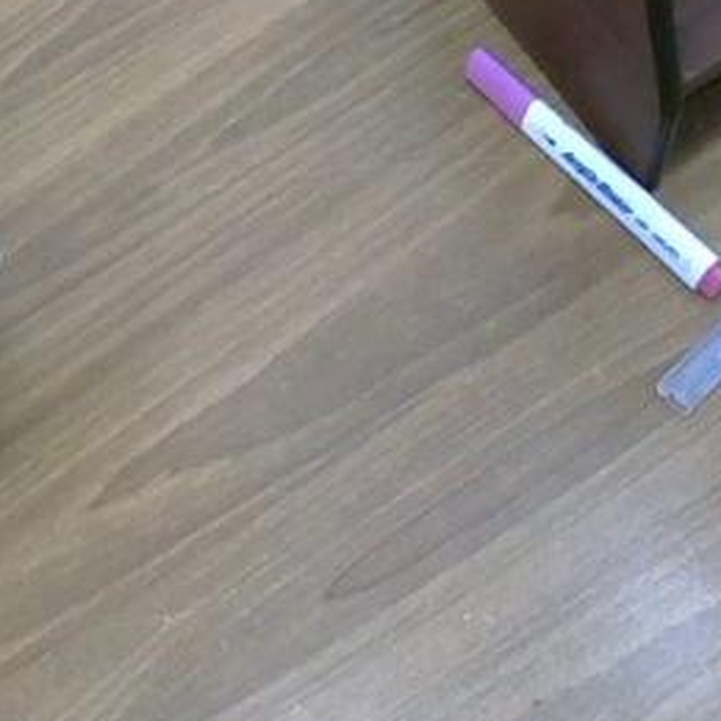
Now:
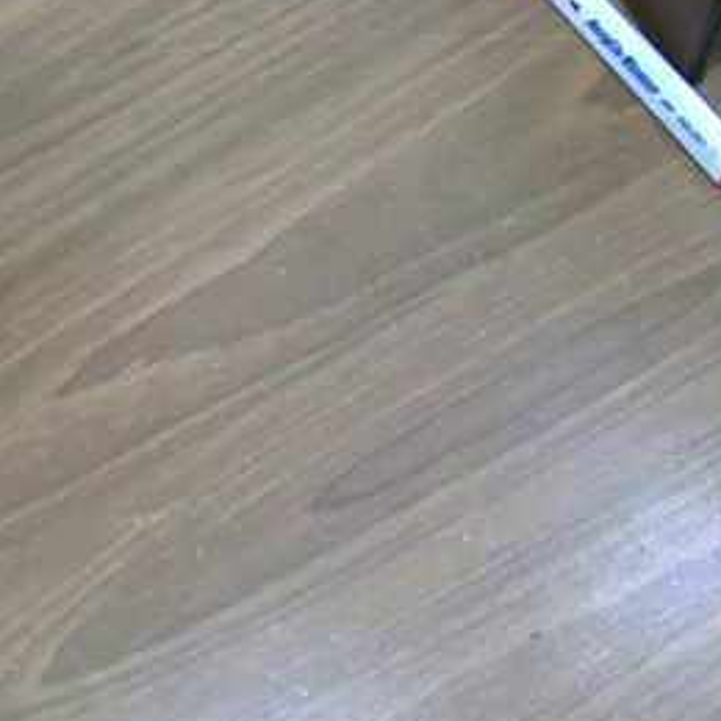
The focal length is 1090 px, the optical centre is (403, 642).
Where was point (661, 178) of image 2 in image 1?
[626, 277]
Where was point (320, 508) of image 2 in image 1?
[332, 598]
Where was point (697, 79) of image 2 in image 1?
[654, 185]
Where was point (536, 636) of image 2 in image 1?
[537, 704]
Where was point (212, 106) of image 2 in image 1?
[216, 241]
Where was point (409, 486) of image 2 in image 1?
[412, 573]
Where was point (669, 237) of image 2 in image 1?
[637, 329]
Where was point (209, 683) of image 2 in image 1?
out of view
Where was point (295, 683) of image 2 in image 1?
out of view
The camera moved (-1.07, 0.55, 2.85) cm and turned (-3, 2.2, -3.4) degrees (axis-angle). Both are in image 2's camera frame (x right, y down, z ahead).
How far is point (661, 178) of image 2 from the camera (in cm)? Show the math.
Match in image 1: (626, 277)
Lens distortion: small
With the camera's turn undone = (626, 277) rotated by (3, -2.2, 3.4) degrees = (610, 228)
Parallax in x = 610 − 661 = -51 px
Pixels from centre = 610 − 403 = 207 px
Depth = (focal length × move right − pixels from centre × move ahead) ÷ parallax = (1090 × (-1.07) − 207 × 2.85) ÷ (-51) = (-1166.3 − 589.95) ÷ (-51) = -1756.25 ÷ (-51) = 34.4 cm
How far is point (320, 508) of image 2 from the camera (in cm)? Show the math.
Match in image 1: (332, 598)
Lens distortion: small
With the camera's turn undone = (332, 598) rotated by (3, -2.2, 3.4) degrees = (294, 535)
Parallax in y = 535 − 508 = 27 px
Pixels from centre = 535 − 642 = -107 px
Depth = (focal length × move down − pixels from centre × move ahead) ÷ parallax = (1090 × 0.55 − (-107) × 2.85) ÷ 27 = (599.5 − (-304.95)) ÷ 27 = 904.45 ÷ 27 = 33.5 cm
